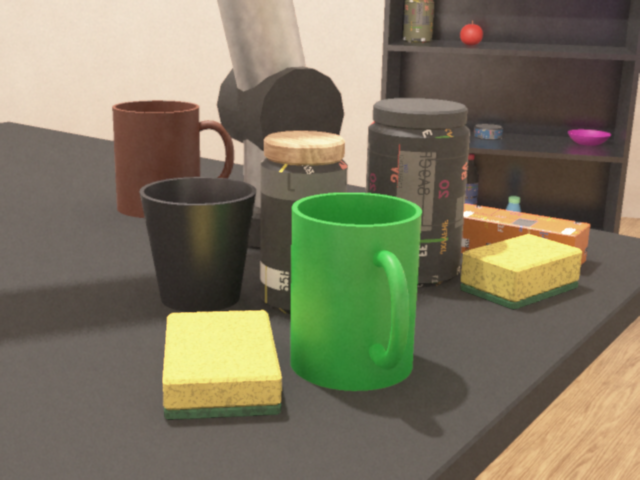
measured depth of the mug seen at (354,289) (millimeters): 518
est. distance the jar seen at (424,174) to the mug seen at (354,289) (millimeters): 195
distance from camera to the sponge seen at (520,271) (millimeters): 666
far object the surface at (226,22) vs the surface at (363,121): surface at (363,121)
